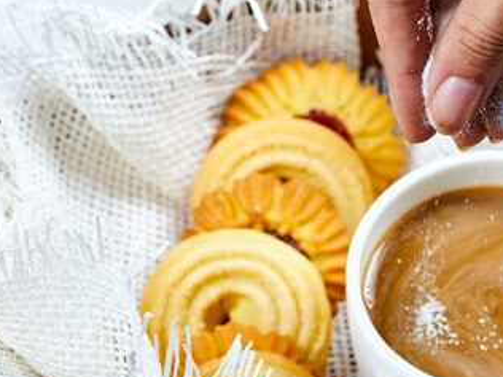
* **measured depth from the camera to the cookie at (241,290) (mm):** 767
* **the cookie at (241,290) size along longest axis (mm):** 58
